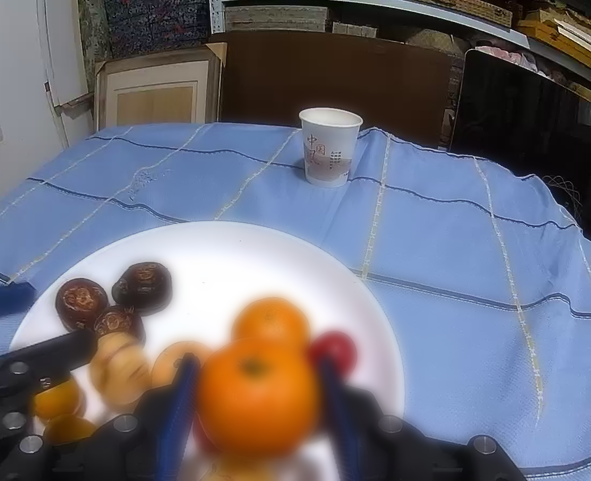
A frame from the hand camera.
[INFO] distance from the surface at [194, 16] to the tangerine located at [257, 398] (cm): 147.9
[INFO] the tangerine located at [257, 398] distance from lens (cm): 8.7
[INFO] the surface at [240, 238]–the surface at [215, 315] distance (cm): 6.6
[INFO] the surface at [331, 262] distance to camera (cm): 23.5
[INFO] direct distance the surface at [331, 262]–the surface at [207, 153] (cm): 30.6
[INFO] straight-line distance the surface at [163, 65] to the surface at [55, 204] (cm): 103.5
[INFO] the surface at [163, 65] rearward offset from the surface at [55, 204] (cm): 76.9
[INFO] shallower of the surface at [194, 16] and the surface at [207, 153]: surface at [207, 153]
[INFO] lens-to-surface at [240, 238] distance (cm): 26.1
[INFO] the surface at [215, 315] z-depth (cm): 22.6
